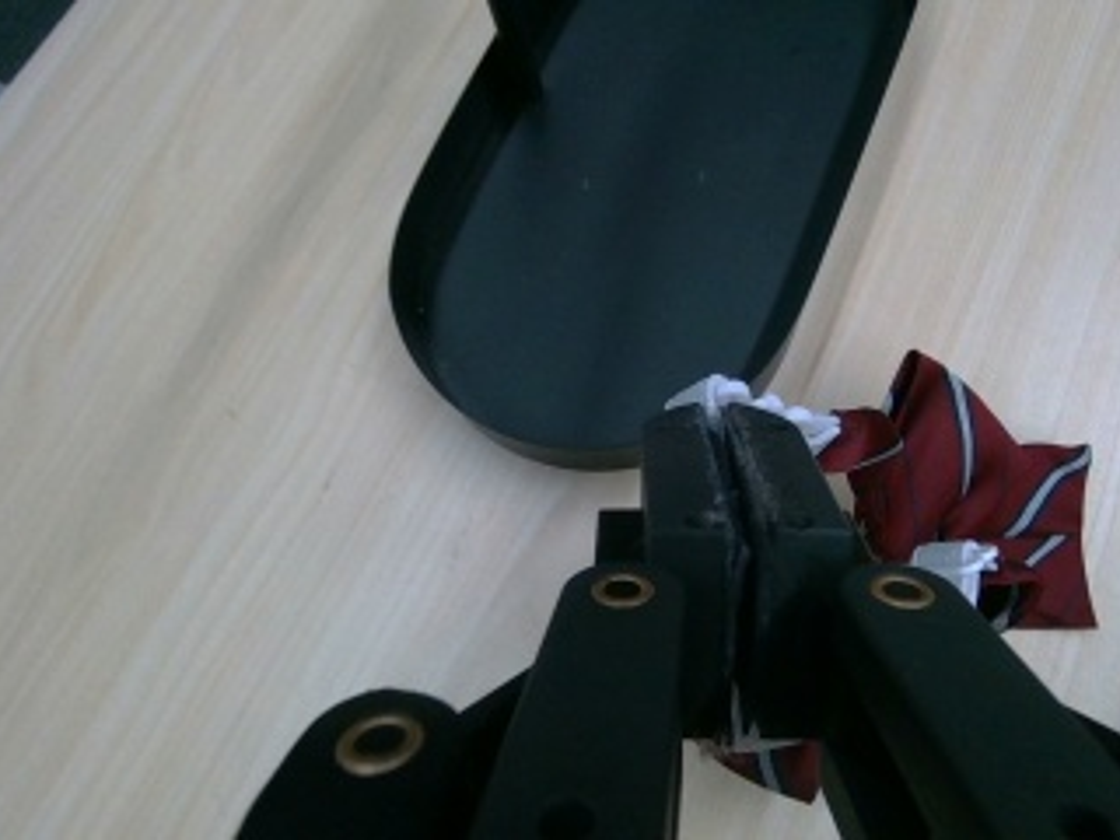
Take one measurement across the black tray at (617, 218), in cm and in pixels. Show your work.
Physical size ≈ 15.5 cm
Edges: (447, 126), (817, 264)
Size in pixels = √((817 − 447)² + (264 − 126)²) = 395 px
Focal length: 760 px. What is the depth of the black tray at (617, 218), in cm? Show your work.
Distance = focal length × physical size / size in pixels = 760 × 15.5 / 395 = 29.8 cm
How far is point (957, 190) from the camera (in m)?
0.30
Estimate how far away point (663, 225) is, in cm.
30.2
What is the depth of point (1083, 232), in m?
0.29
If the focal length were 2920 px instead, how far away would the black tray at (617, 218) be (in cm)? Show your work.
Distance = focal length × physical size / size in pixels = 2920 × 15.5 / 395 = 114.6 cm
